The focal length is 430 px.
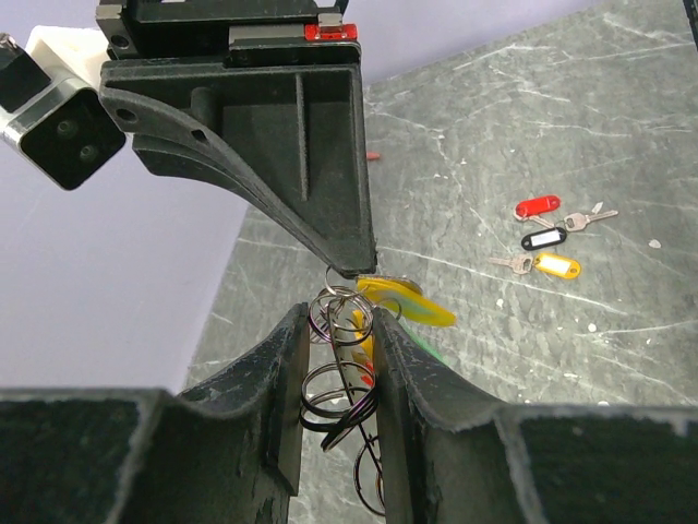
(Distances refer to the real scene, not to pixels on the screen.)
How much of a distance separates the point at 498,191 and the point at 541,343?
0.212m

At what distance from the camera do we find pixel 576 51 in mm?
605

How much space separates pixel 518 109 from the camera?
60.6 cm

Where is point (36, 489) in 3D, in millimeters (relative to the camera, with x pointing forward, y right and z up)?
(30, -22, -16)

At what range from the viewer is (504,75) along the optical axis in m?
0.655

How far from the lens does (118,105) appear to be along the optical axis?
163 millimetres

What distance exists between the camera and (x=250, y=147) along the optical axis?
0.557 ft

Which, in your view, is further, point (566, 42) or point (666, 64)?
point (566, 42)

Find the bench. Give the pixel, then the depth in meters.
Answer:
(611, 131), 0.512 meters

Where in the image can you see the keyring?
[334, 391]

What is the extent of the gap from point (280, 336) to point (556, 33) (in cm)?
73.2

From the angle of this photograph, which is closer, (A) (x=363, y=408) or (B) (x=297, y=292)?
(A) (x=363, y=408)

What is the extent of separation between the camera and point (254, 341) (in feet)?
2.118

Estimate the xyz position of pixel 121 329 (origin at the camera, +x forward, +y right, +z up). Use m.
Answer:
(0.622, -0.332, -0.094)

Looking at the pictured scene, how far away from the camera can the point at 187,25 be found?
162 mm

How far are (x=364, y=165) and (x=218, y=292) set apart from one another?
63.7cm

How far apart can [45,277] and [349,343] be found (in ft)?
1.830

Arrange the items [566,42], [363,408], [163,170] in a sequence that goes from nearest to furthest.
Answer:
1. [363,408]
2. [163,170]
3. [566,42]

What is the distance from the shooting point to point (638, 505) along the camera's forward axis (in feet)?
0.096
